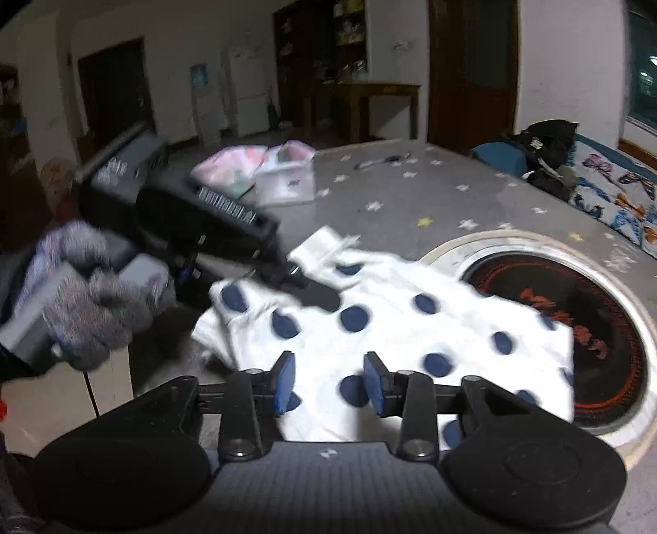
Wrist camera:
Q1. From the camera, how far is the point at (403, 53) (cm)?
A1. Roughly 209.2 cm from the viewpoint.

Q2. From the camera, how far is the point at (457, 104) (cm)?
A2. Roughly 199.7 cm from the viewpoint.

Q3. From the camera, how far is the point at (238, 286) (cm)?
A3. Roughly 18.0 cm from the viewpoint.

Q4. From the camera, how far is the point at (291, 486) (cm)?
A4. Roughly 4.6 cm from the viewpoint.

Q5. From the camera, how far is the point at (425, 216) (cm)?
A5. Roughly 35.9 cm from the viewpoint.

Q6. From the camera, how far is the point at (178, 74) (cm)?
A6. Roughly 336.3 cm from the viewpoint.

